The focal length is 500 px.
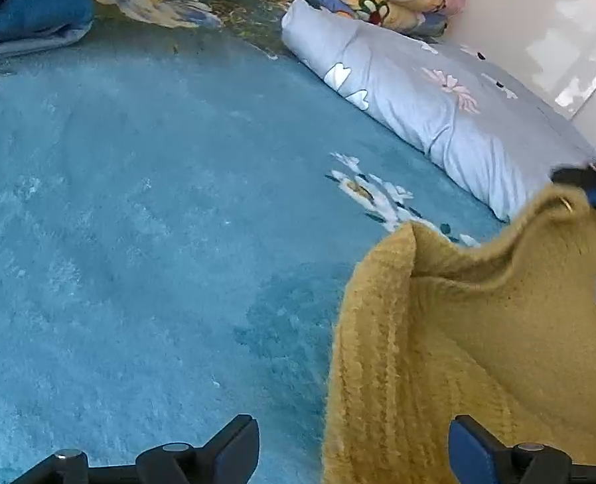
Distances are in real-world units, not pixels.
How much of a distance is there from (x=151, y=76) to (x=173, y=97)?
0.036m

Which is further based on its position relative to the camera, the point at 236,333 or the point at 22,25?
the point at 22,25

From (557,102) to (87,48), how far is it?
1.659 m

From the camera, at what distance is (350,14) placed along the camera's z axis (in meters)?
1.013

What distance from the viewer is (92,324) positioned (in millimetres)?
202

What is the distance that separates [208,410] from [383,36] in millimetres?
665

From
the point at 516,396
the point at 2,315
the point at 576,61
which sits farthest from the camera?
the point at 576,61

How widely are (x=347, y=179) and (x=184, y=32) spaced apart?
0.284 m

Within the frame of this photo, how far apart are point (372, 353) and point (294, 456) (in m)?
0.061

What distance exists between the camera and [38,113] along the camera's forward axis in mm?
297

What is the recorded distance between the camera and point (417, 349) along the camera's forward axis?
255mm

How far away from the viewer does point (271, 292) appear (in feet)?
0.904

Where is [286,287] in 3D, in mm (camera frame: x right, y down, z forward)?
(-7, 26, 285)

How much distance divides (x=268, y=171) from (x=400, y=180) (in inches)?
6.64

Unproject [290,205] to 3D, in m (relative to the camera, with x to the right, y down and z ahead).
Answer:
(-0.006, -0.027, 0.359)

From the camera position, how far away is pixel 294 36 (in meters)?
0.594

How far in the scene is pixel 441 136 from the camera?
1.807 ft

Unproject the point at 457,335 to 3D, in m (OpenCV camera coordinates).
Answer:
(0.096, 0.055, 0.283)

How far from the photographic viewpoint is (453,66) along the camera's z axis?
2.718 ft

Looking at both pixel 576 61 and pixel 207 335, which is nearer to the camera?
pixel 207 335

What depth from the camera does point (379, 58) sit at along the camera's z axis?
0.588 meters

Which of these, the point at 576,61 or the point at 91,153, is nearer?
the point at 91,153

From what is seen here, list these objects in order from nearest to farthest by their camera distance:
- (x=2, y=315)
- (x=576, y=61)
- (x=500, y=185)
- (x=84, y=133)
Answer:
1. (x=2, y=315)
2. (x=84, y=133)
3. (x=500, y=185)
4. (x=576, y=61)
